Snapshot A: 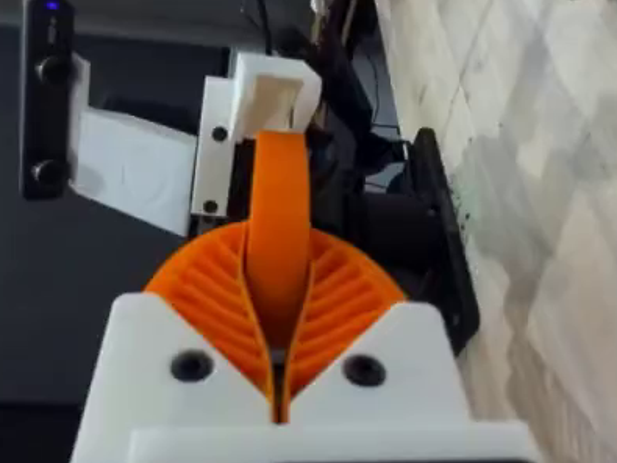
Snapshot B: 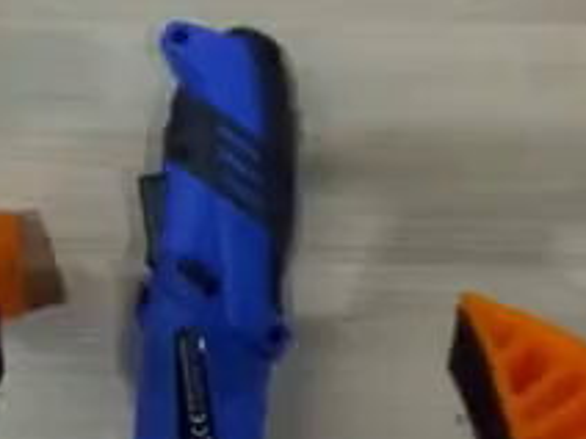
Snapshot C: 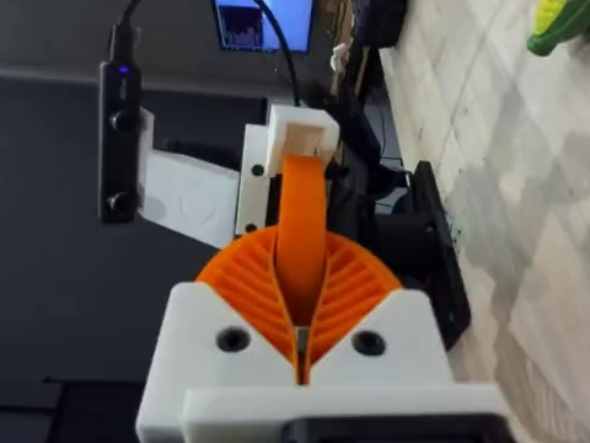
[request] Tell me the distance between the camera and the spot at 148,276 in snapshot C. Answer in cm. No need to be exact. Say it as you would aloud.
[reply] two hundred twenty-four centimetres
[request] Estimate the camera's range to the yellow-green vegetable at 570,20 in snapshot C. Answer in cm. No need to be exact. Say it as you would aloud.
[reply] twenty-four centimetres
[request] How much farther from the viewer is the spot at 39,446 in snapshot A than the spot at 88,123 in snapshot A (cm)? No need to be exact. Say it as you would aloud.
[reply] one hundred forty-six centimetres
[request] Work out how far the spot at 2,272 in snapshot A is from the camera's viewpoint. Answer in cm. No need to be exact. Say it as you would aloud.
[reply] two hundred fourteen centimetres
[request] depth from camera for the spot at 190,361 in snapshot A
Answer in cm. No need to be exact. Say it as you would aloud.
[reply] eleven centimetres
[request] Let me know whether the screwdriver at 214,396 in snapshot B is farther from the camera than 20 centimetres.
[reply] yes
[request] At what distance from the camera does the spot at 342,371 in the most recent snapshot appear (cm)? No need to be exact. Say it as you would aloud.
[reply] ten centimetres
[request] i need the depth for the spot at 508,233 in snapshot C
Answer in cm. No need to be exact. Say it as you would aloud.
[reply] thirty-three centimetres
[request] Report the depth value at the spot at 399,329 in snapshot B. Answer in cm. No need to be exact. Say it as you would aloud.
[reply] thirty-nine centimetres
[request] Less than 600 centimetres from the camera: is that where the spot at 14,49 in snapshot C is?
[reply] yes
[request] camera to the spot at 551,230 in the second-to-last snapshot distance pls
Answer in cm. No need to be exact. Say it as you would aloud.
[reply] thirty-nine centimetres
